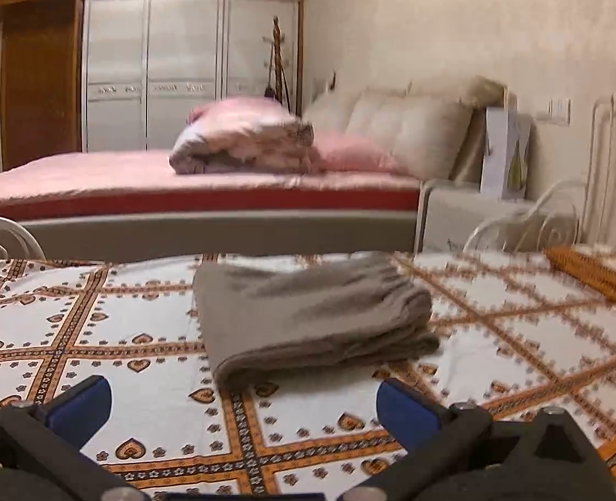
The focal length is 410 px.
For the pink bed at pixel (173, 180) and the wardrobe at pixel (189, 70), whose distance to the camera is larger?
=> wardrobe
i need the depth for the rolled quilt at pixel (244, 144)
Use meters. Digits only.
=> 1.302
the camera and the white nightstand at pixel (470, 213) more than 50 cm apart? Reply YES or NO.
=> YES
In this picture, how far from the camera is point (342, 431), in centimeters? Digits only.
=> 24.8
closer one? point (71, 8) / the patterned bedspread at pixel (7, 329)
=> patterned bedspread at pixel (7, 329)
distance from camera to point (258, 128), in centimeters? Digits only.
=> 128.3
